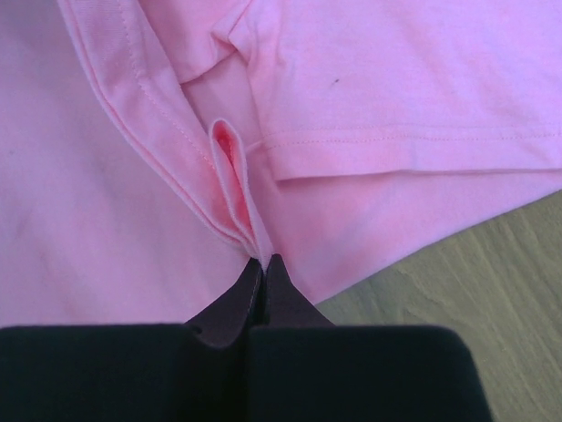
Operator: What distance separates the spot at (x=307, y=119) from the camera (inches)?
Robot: 7.1 inches.
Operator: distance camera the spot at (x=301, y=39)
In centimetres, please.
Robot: Roughly 17.8 centimetres from the viewpoint.
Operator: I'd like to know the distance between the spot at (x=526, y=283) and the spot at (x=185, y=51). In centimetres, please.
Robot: 22.9 centimetres or so.
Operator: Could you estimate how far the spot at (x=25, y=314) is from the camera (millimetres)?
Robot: 194 millimetres, roughly.
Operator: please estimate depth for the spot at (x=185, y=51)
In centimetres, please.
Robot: It's 17.9 centimetres away.
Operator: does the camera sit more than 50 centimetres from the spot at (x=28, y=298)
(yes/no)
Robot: No
